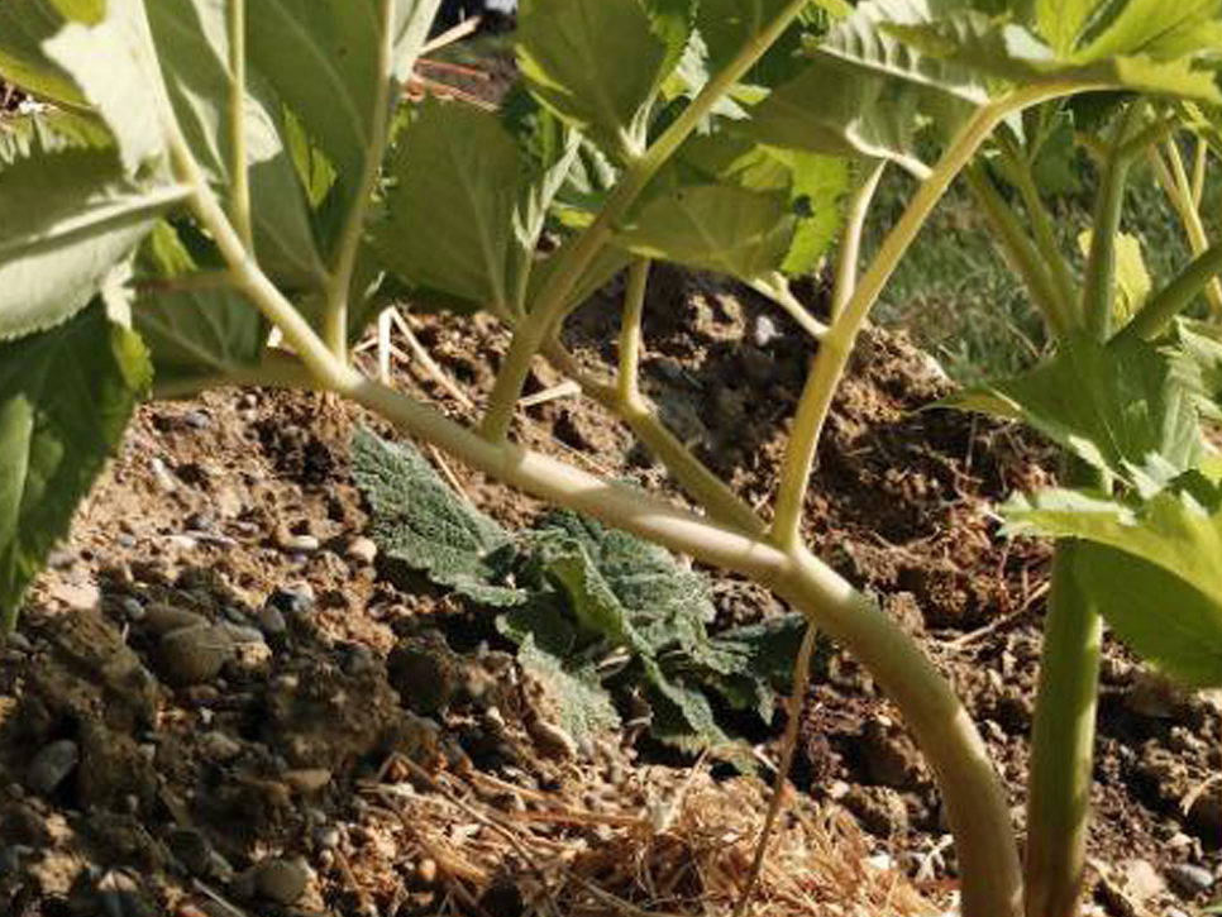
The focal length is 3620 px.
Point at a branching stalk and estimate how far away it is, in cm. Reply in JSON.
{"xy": [872, 289], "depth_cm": 131.3}
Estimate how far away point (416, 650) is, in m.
1.85
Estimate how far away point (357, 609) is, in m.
1.89
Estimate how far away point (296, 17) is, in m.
1.24
